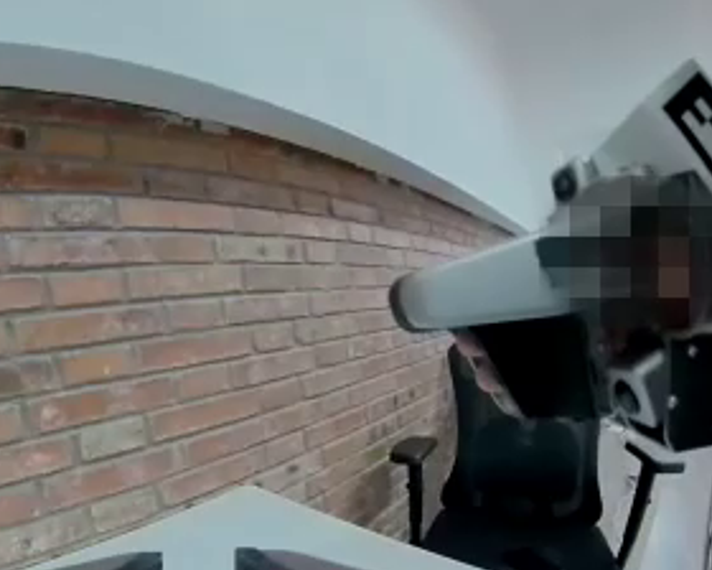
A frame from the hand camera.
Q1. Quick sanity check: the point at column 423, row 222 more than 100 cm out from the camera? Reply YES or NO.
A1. YES

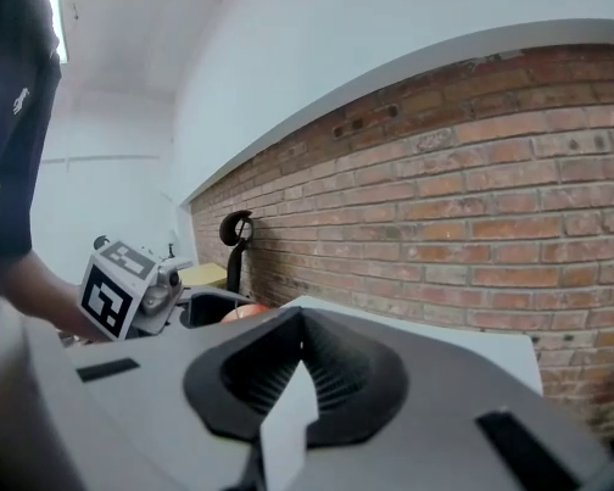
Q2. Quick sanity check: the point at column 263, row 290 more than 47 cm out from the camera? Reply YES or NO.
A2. YES

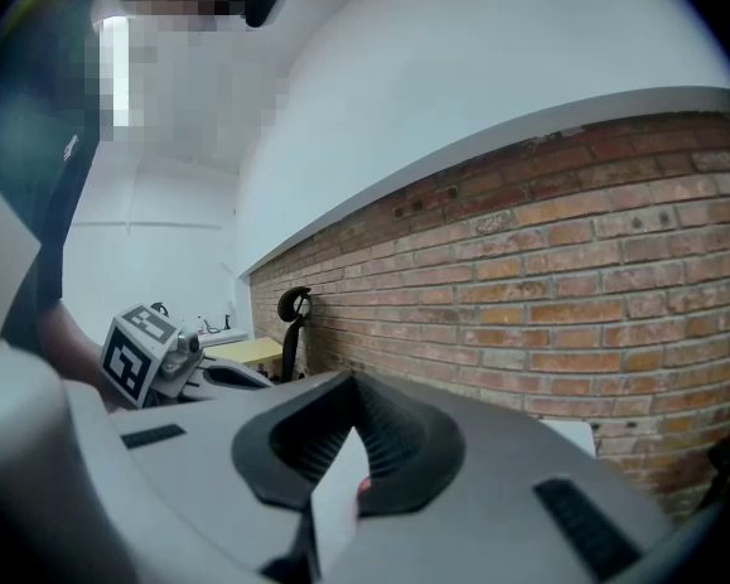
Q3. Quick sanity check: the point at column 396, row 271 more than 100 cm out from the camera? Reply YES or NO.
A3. NO

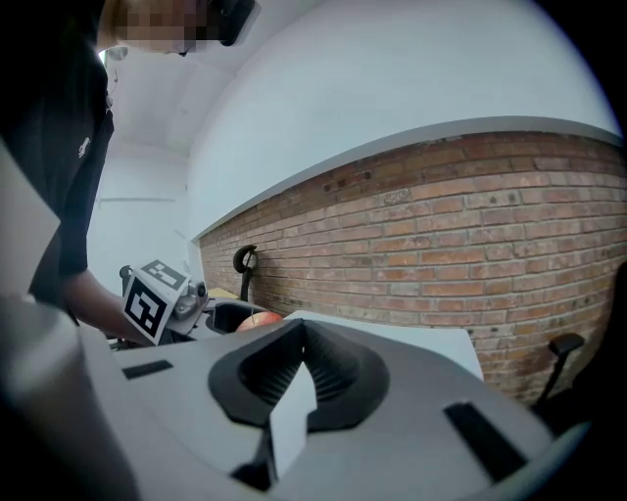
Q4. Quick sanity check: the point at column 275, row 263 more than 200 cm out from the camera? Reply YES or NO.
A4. NO

